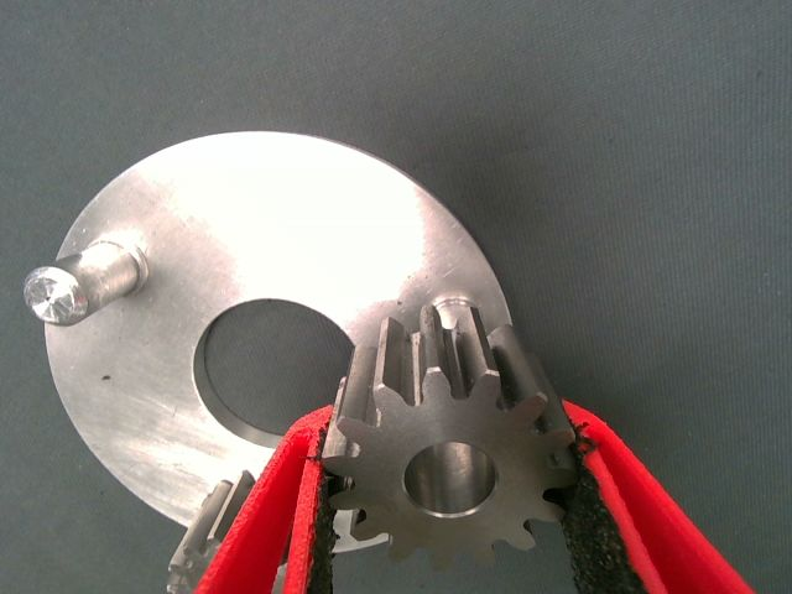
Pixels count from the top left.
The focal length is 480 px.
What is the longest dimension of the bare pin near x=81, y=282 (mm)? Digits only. 27
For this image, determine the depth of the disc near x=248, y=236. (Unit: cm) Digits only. 11.8
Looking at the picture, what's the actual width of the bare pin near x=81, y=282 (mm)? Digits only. 14
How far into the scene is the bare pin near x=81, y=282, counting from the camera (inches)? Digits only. 4.0
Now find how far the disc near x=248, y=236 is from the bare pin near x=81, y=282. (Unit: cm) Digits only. 3.7
